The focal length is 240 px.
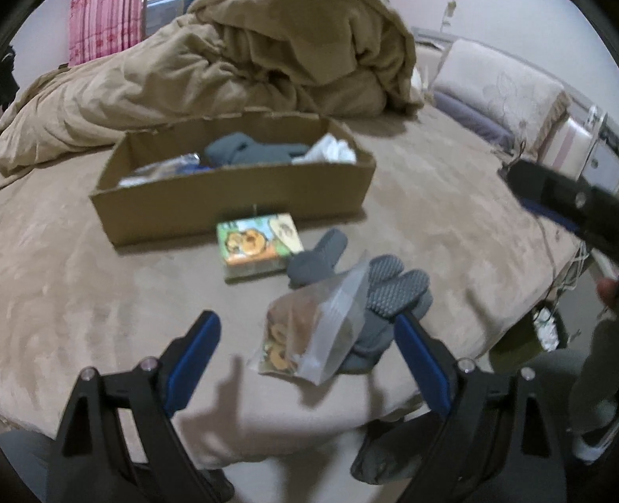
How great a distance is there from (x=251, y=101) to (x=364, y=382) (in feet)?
1.50

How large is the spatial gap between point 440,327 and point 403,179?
0.23 metres

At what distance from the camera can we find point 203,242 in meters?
0.20

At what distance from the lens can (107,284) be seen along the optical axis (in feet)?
0.51

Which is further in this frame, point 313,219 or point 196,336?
point 313,219

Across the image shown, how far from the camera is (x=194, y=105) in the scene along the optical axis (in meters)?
0.33

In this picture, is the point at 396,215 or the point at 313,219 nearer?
the point at 313,219

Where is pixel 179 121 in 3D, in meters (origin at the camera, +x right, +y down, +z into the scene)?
(-0.146, -0.147, 0.216)

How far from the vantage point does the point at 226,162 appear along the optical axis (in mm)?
214

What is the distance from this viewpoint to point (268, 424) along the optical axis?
13.2 cm

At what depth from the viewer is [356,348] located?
0.507 feet

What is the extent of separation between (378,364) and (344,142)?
0.651 feet

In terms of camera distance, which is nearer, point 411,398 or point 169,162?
point 411,398

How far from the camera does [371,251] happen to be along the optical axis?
22.7cm

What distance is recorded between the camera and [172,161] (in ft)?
0.64

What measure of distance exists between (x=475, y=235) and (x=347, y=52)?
36.9 centimetres

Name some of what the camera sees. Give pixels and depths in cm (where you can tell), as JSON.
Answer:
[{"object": "clear snack bag", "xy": [311, 331]}, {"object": "tan bedspread", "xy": [446, 217], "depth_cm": 28.4}, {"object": "small printed box", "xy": [258, 244], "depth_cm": 18.1}]

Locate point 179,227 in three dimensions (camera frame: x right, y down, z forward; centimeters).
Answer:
(-11.3, -2.1, 18.9)
